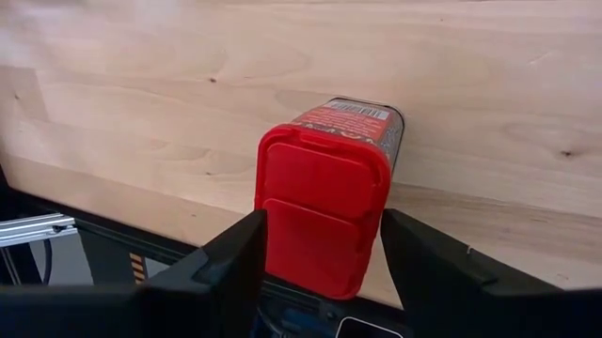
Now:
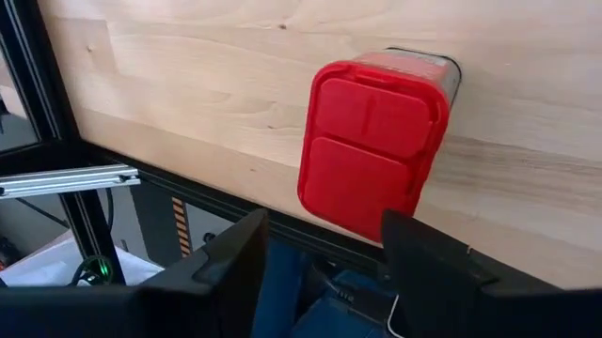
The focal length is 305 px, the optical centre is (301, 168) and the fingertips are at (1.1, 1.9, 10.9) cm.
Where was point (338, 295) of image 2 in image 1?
[281, 337]
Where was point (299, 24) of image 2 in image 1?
[228, 79]
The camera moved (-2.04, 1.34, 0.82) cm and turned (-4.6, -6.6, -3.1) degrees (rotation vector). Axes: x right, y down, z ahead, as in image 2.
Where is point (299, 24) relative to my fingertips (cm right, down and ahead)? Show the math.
In image 1: (228, 79)
Lens distortion: small
Corrected for the turn = (228, 79) rotated by (4.6, 6.6, 3.1) degrees = (268, 51)
Shift in x = 268 - 299 = -31 px
Pixels from centre = 268 - 301 = -33 px
Depth = (focal length * move right - pixels from centre * move ahead) / shift = (305 * (-2.04) - (-33) * 0.82) / (-31) = (-622.2 - (-27.06)) / (-31) = -595.14 / (-31) = 19.2 cm
Right of the camera = (x - centre x) * depth / focal length = (299 - 301) * 19.2 / 305 = -0.1 cm
Down from the camera = (y - centre y) * depth / focal length = (24 - 168) * 19.2 / 305 = -9.1 cm
Offset = (right, down, depth) - fingertips = (-0.1, -9.1, 19.2) - (1.1, 1.9, 10.9) = (-1.2, -11.0, 8.3) cm
Between the fingers? no
